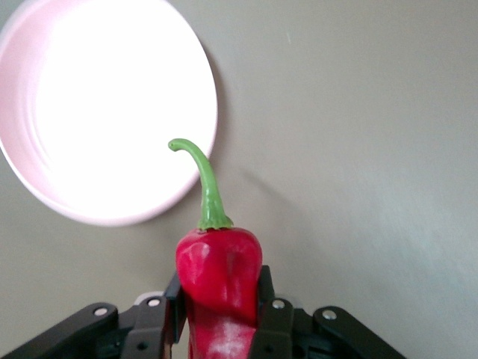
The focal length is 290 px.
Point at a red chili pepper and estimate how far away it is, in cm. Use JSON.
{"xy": [218, 256], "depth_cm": 12.2}
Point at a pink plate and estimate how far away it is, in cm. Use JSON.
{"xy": [107, 78], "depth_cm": 25.0}
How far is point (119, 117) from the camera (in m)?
0.253
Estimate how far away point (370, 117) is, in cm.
24.7
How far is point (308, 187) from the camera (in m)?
0.257
